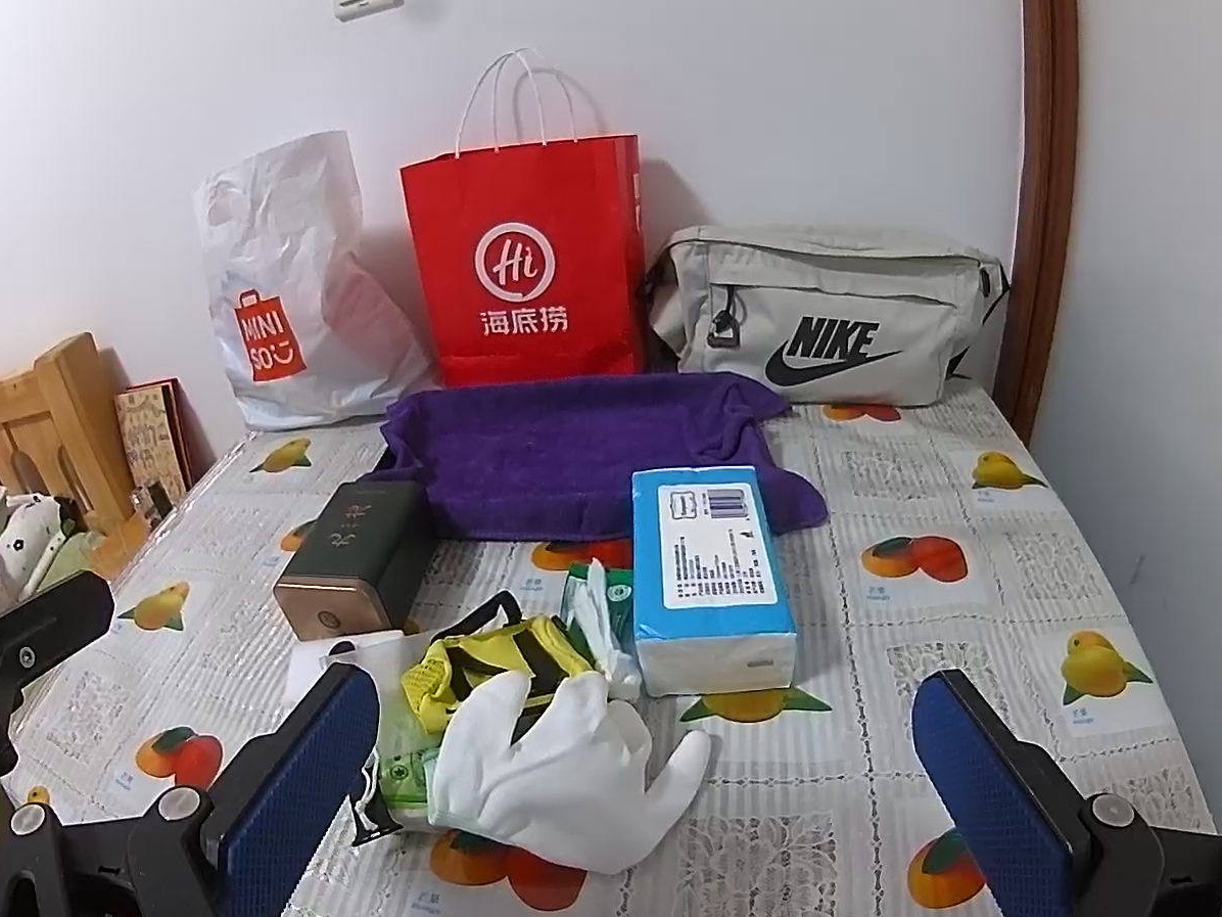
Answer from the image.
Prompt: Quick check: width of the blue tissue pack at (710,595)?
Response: 8.7 cm

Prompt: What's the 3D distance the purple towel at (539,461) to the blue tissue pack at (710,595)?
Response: 27.4 cm

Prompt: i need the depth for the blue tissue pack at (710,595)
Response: 35.2 cm

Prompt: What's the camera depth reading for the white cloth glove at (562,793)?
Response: 27.1 cm

